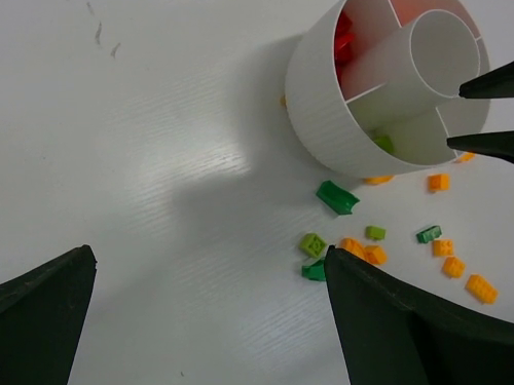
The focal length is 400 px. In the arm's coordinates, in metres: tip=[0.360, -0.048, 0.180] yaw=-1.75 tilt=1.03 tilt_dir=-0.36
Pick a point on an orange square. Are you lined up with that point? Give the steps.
Orange square: at (442, 246)
Going straight down, the gripper lands at: (152, 258)
Error right in the picture ≈ 0.285 m
Error up in the picture ≈ 0.009 m
Picture right, in the arm's axes = (cos(yaw), sin(yaw)) = (cos(-1.75), sin(-1.75)) = (-0.178, -0.984)
Picture up, in the arm's axes = (-sin(yaw), cos(yaw)) = (0.984, -0.178)
Move = error right * picture right + error up * picture up = 0.285 * (-0.178, -0.984) + 0.009 * (0.984, -0.178) = (-0.042, -0.282) m
New position = tip + move = (0.360, -0.048) + (-0.042, -0.282) = (0.318, -0.330) m
Distance to move = sqrt((-0.042)^2 + (-0.282)^2) = 0.285 m
Lined up (within 0.02 m)? 0.285 >= 0.02, so no
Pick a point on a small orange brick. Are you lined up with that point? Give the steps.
Small orange brick: at (453, 267)
Going straight down, the gripper lands at: (152, 258)
Error right in the picture ≈ 0.299 m
Error up in the picture ≈ -0.012 m
Picture right, in the arm's axes = (cos(yaw), sin(yaw)) = (cos(-1.75), sin(-1.75)) = (-0.178, -0.984)
Picture up, in the arm's axes = (-sin(yaw), cos(yaw)) = (0.984, -0.178)
Move = error right * picture right + error up * picture up = 0.299 * (-0.178, -0.984) + (-0.012) * (0.984, -0.178) = (-0.065, -0.292) m
New position = tip + move = (0.360, -0.048) + (-0.065, -0.292) = (0.295, -0.340) m
Distance to move = sqrt((-0.065)^2 + (-0.292)^2) = 0.299 m
Lined up (within 0.02 m)? 0.299 >= 0.02, so no
